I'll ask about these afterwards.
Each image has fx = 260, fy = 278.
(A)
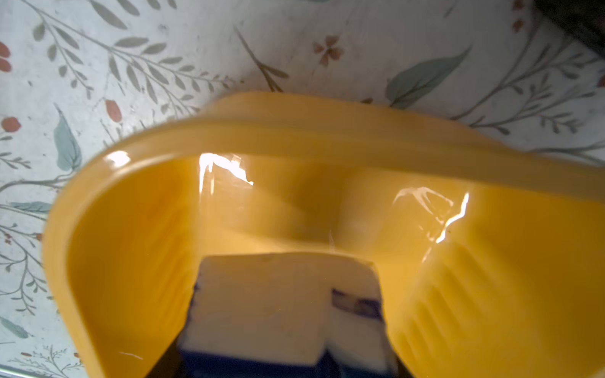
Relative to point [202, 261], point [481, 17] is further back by 23 mm.
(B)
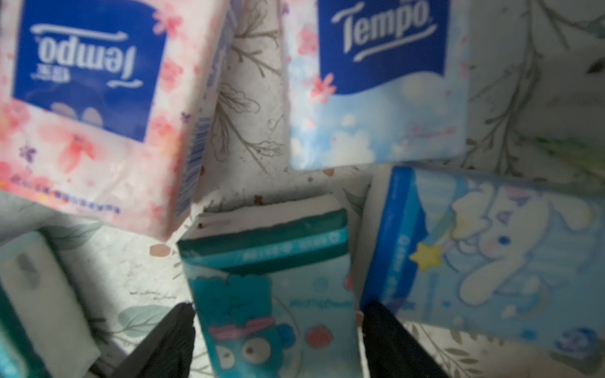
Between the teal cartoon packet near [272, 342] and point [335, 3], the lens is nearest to point [335, 3].
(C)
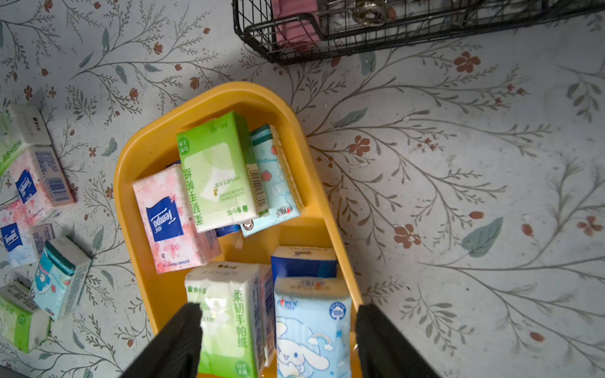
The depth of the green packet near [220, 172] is 181 mm.
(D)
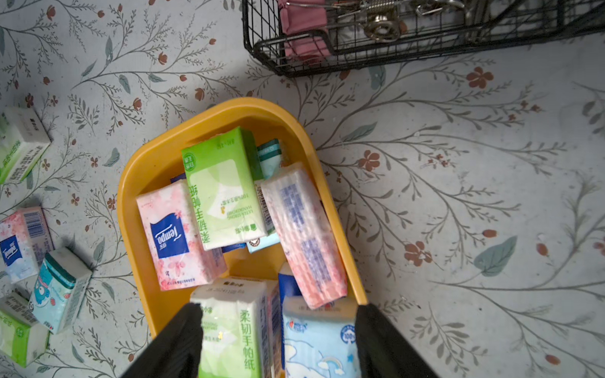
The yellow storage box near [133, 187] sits 201 mm from the camera.
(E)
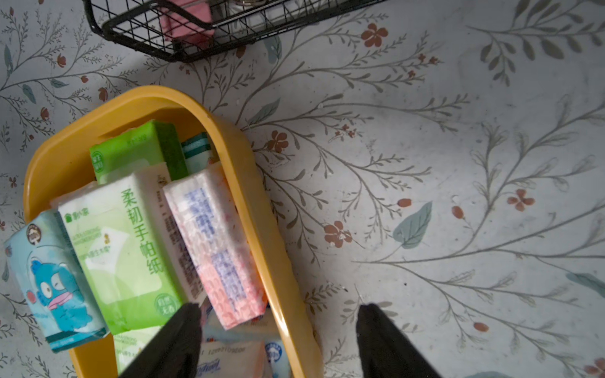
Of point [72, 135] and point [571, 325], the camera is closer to point [72, 135].
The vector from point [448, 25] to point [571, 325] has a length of 186 mm.
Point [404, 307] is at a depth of 195 mm.
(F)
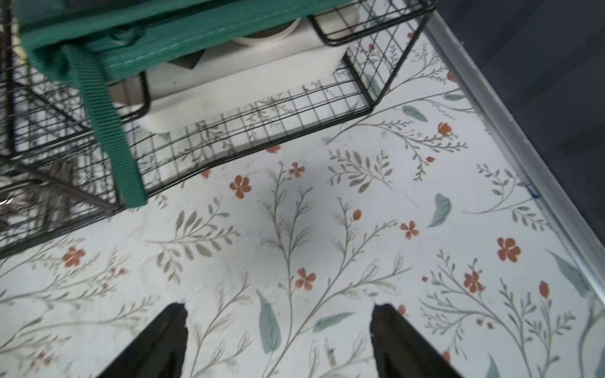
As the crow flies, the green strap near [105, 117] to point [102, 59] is 27 mm.
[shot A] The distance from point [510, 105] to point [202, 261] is 137 mm.
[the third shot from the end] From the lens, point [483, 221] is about 204 mm away.
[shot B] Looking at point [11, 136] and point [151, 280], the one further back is point [151, 280].
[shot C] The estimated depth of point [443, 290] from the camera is 219 mm.
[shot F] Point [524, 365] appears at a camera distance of 188 mm.
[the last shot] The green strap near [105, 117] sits 106 mm from the camera.
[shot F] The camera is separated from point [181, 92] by 154 mm.
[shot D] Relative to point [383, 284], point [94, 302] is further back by 83 mm.
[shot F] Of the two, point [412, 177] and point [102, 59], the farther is point [412, 177].
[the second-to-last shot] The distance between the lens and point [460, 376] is 196 mm.
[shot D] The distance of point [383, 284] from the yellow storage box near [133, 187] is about 220 mm.
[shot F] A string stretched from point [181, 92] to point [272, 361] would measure 174 mm.
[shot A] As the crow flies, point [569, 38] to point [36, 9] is 206 mm.
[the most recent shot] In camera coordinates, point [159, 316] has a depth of 84 mm.
